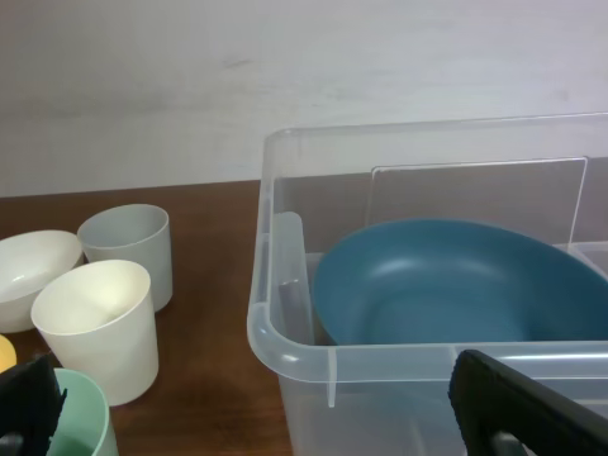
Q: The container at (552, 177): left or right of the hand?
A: Hmm, right.
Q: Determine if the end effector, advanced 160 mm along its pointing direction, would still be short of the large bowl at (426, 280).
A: yes
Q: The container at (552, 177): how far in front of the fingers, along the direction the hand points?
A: 282 mm or so.
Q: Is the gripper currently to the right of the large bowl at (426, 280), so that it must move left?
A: no
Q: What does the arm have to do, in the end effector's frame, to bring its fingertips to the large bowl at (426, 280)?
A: You'd move 141 mm to the right, 120 mm down and 223 mm forward.
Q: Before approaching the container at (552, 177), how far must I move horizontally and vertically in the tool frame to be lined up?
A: To line the gripper up with the container at (552, 177) in its own frame, it should move 265 mm to the right and 49 mm down.
